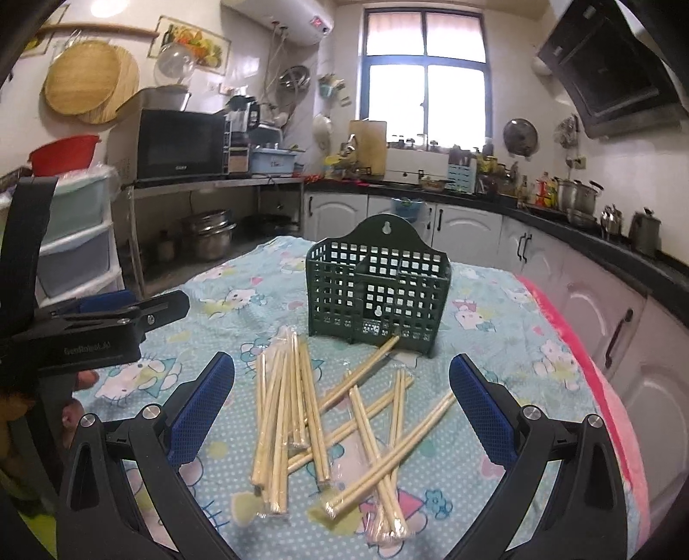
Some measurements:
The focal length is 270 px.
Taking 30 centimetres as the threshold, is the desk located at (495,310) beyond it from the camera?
yes
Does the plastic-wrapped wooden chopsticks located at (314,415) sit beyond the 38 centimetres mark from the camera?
no
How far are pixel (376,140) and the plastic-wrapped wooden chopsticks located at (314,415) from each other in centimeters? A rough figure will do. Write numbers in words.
two hundred ten centimetres
